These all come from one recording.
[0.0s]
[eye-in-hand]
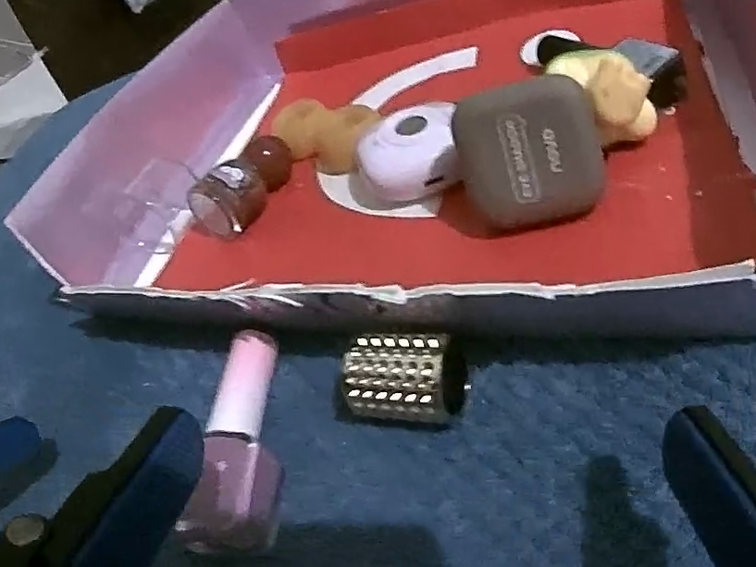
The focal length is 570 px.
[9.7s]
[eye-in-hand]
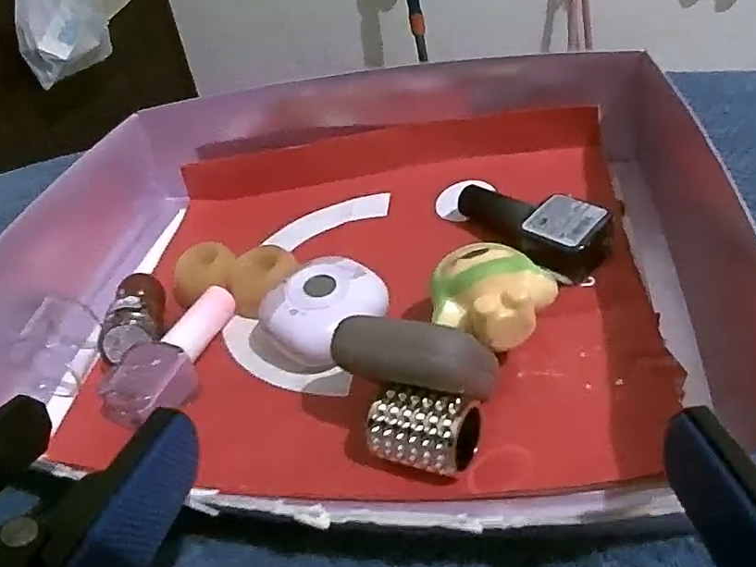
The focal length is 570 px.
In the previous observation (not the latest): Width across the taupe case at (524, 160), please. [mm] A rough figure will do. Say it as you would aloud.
forty-nine millimetres
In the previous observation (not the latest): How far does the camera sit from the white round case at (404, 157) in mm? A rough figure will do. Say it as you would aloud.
two hundred twenty-one millimetres
